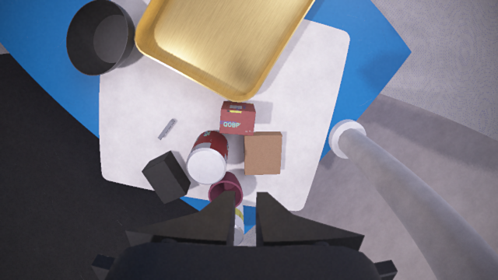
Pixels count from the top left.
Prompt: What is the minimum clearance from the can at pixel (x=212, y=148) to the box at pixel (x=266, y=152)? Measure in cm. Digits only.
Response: 3.4

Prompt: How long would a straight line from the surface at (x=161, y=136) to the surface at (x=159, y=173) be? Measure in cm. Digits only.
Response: 8.0

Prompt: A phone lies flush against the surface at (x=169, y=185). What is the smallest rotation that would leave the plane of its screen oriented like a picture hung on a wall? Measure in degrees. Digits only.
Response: 90

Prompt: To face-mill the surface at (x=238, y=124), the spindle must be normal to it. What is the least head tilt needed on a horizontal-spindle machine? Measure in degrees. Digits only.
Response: 90

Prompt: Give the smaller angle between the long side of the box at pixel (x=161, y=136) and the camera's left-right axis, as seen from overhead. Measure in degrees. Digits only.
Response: 49

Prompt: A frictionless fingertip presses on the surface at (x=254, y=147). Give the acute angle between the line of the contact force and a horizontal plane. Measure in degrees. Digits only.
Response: 90

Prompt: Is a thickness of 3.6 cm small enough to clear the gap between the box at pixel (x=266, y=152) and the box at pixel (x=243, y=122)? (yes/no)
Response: No

